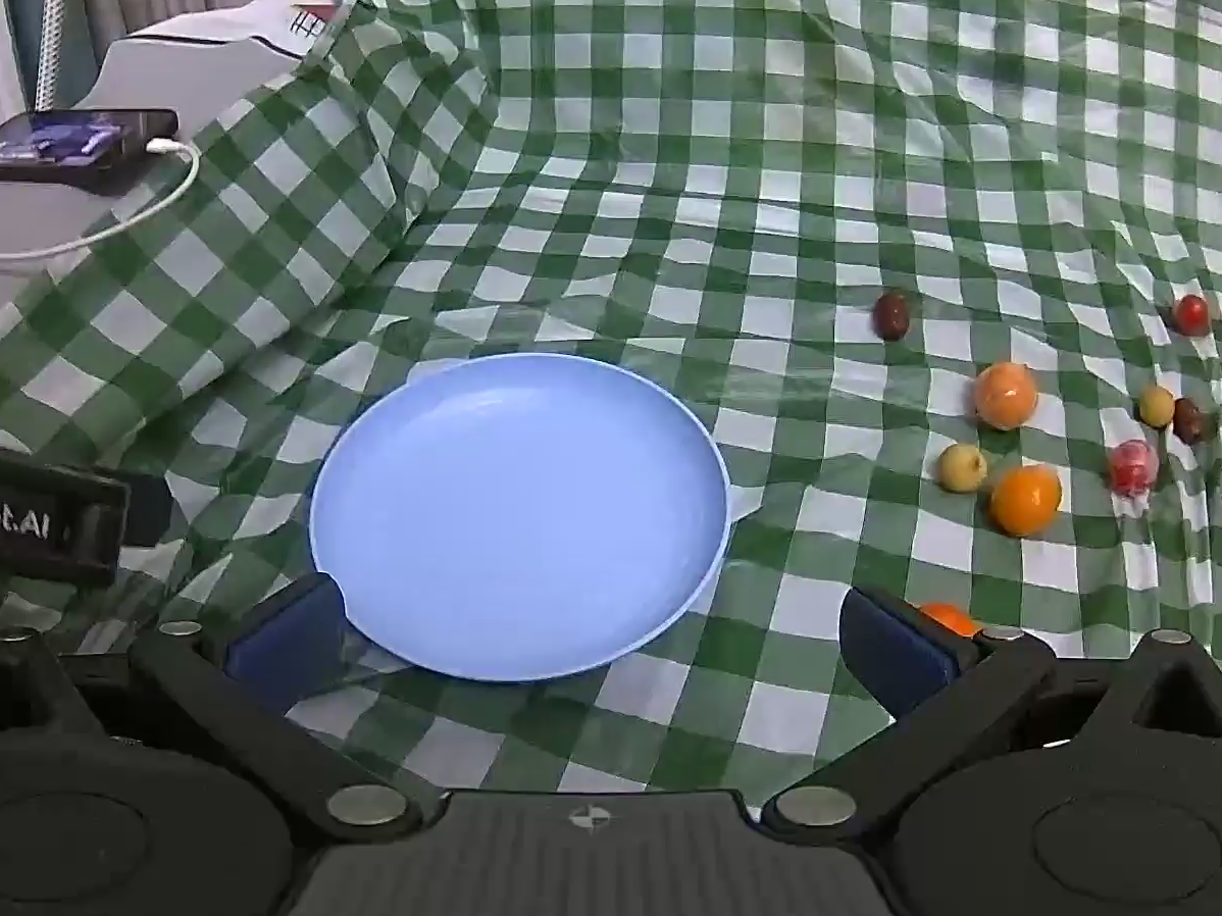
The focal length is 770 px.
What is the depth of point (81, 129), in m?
0.376
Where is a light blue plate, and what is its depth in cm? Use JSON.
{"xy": [517, 515], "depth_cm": 37.1}
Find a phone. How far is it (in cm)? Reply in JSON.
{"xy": [75, 147], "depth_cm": 35.8}
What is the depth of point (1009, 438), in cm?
40.3
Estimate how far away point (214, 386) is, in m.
0.406
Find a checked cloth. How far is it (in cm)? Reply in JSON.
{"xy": [715, 37], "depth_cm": 59.8}
